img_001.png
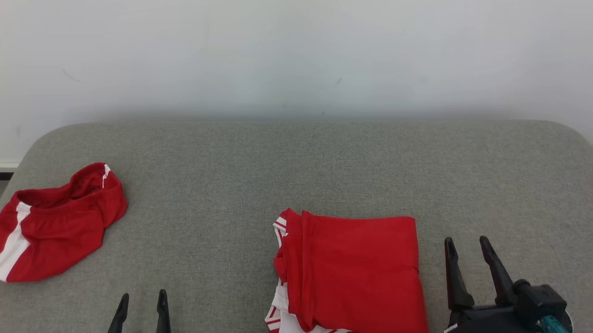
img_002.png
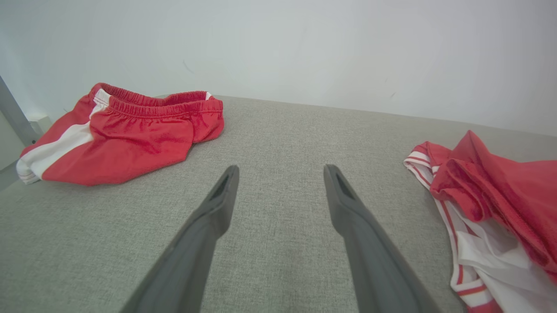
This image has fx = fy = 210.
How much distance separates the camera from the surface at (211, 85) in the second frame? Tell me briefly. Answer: 61.3 cm from the camera.
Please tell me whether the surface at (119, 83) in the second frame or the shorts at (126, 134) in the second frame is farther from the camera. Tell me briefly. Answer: The surface at (119, 83) in the second frame is further away.
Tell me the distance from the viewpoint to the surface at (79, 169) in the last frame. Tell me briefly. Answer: Depth: 20.3 cm.
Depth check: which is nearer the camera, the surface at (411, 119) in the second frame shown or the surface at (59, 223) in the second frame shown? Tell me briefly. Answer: The surface at (59, 223) in the second frame shown is closer to the camera.
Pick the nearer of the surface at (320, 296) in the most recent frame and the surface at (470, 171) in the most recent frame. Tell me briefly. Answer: The nearer one is the surface at (320, 296) in the most recent frame.
